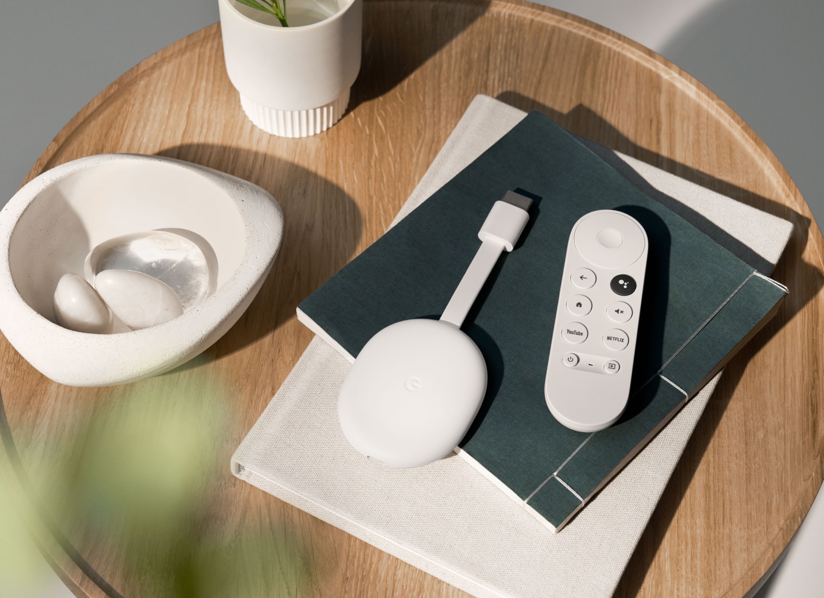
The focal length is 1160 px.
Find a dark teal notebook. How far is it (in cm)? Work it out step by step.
Location: (525, 310)
Edge pixels: (361, 253), (723, 363)
Size in pixels = sqrt((723 - 361)^2 + (363 - 253)^2) = 378 px
True size ≈ 19.9 cm
Depth = focal length * true size / size in pixels = 1160 * 19.9 / 378 = 61.1 cm
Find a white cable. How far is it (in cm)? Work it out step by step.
Location: (489, 252)
Edge pixels: (449, 323), (520, 194)
Size in pixels = sqrt((520 - 449)^2 + (323 - 194)^2) = 147 px
True size ≈ 7.9 cm
Depth = focal length * true size / size in pixels = 1160 * 7.9 / 147 = 62.3 cm
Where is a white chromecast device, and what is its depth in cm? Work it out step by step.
Location: (427, 367)
Edge pixels: (375, 460), (523, 196)
Size in pixels = sqrt((523 - 375)^2 + (460 - 196)^2) = 303 px
True size ≈ 14.9 cm
Depth = focal length * true size / size in pixels = 1160 * 14.9 / 303 = 57.0 cm
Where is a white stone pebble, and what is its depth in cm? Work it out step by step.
Location: (81, 306)
Edge pixels: (58, 282), (106, 333)
Size in pixels = sqrt((106 - 58)^2 + (333 - 282)^2) = 70 px
True size ≈ 3.5 cm
Depth = focal length * true size / size in pixels = 1160 * 3.5 / 70 = 58.0 cm
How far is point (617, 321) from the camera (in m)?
0.586
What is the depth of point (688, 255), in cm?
62.2
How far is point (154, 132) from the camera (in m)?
0.712
